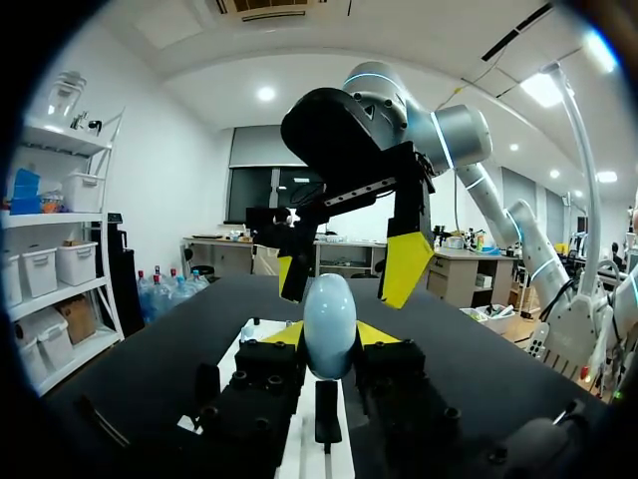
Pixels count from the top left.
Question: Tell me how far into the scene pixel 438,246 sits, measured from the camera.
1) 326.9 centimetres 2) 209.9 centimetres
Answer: 2

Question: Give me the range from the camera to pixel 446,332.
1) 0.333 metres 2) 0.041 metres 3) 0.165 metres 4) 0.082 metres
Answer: 1

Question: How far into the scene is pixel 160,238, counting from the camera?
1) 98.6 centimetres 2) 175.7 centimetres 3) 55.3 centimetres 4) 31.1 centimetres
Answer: 2

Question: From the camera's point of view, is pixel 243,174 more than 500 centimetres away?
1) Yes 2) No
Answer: 2

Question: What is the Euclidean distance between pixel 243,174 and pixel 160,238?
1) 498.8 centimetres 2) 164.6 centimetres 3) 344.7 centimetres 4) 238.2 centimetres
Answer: 2

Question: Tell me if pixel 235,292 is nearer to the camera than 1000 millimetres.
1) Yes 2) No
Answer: 1

